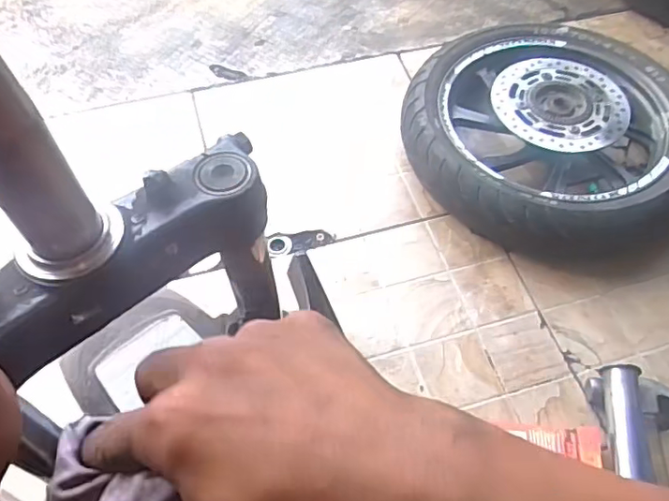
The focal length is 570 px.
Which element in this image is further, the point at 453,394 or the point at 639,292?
the point at 639,292

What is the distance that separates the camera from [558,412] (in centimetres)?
73.0

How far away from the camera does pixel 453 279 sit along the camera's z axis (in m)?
0.864

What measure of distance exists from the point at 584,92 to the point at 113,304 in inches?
34.93

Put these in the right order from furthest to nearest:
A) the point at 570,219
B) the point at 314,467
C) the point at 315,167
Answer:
the point at 315,167 → the point at 570,219 → the point at 314,467

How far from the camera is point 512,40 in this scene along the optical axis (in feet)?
3.435

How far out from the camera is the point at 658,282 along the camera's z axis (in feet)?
2.777

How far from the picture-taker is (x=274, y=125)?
1.045m

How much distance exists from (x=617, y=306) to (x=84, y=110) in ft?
3.168

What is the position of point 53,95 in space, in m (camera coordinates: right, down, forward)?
(-0.521, -0.288, 1.096)

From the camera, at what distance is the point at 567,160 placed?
90.2 centimetres

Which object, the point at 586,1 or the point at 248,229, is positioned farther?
the point at 586,1

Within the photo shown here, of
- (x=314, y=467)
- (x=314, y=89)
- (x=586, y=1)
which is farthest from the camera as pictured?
(x=586, y=1)

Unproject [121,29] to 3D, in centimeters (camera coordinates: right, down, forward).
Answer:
(-45.8, -47.5, 127.4)

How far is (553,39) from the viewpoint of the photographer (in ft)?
3.433

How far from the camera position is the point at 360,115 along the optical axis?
106.4 cm

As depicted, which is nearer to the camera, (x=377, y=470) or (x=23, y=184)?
(x=377, y=470)

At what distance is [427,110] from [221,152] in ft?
2.163

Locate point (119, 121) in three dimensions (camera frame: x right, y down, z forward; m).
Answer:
(-0.384, -0.230, 1.050)

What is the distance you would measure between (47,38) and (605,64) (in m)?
1.127

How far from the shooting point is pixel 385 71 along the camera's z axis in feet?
3.714

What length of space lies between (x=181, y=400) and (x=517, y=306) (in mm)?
721

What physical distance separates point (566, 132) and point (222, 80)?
638mm
